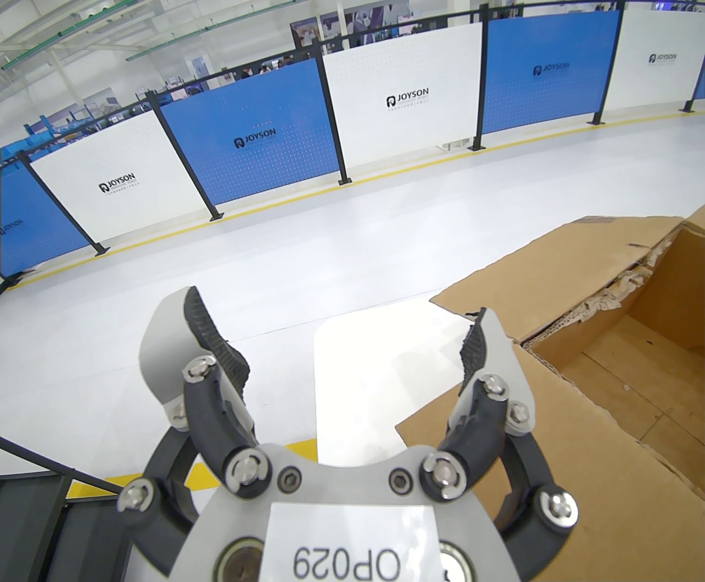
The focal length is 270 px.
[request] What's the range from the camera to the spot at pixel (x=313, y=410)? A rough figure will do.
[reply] 105 cm.
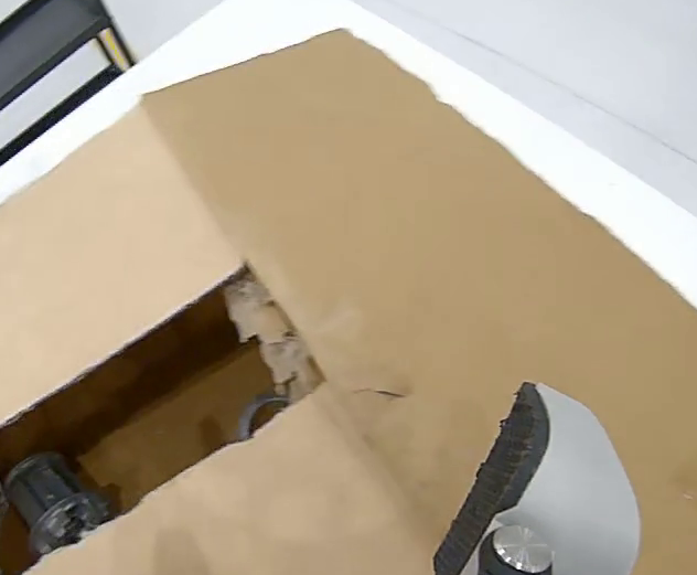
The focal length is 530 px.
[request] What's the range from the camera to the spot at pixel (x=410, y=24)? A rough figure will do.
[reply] 156 cm.
